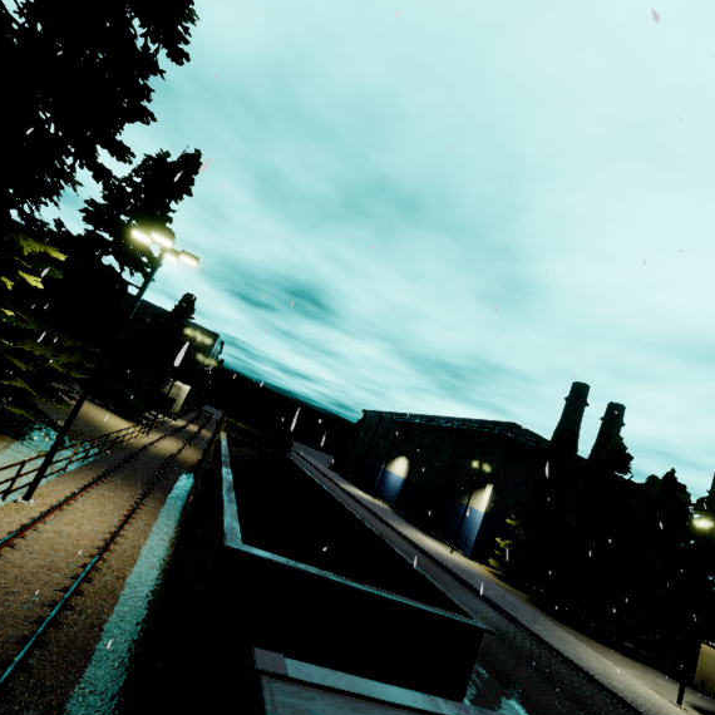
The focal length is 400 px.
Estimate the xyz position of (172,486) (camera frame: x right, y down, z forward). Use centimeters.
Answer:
(-1043, 735, 2239)

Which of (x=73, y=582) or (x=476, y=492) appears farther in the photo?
(x=476, y=492)

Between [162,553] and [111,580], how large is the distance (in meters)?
2.80

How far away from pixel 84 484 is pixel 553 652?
2511 cm

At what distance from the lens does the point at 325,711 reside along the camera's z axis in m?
2.23

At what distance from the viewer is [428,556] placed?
34.9 meters

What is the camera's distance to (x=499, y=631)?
2152 centimetres

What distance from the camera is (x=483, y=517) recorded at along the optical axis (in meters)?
44.3

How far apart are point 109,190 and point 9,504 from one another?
15229 millimetres

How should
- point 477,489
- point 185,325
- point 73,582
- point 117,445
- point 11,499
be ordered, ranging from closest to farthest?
1. point 73,582
2. point 11,499
3. point 117,445
4. point 185,325
5. point 477,489

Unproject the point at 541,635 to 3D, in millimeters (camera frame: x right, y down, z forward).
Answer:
(10883, 16511, 23255)

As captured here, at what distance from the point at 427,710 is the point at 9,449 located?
1977 centimetres

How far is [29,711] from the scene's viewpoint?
5987 millimetres

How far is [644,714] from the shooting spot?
1709 centimetres

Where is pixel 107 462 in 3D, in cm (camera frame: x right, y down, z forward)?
(-1349, 574, 2143)

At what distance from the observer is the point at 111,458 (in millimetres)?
22577

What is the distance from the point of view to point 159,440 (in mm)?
34595

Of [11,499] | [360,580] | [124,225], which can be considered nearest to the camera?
[360,580]

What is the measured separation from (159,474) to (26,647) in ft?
54.2

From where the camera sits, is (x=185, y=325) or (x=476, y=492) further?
(x=476, y=492)

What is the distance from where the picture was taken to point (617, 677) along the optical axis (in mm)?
21058

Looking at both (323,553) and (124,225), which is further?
(124,225)

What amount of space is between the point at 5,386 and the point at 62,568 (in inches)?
450
